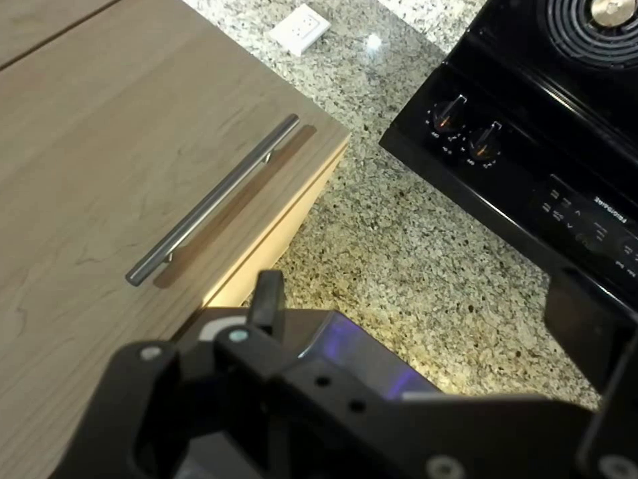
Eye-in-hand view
Input: What distance separates the spot at (584, 242) from the camera (inches)?
Output: 33.1
Input: Estimate the camera's range to the spot at (446, 124). I need it in inches.
Output: 32.6
Input: What's the camera depth reading for the spot at (268, 238) (inches)?
Output: 17.7
